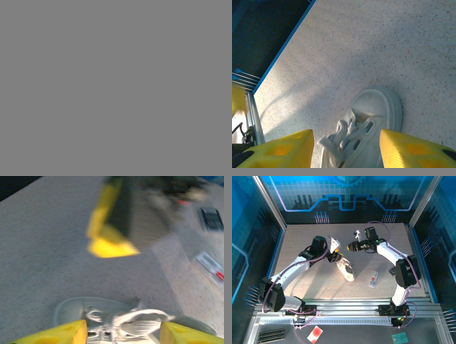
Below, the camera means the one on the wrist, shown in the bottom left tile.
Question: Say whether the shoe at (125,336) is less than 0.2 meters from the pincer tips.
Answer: yes

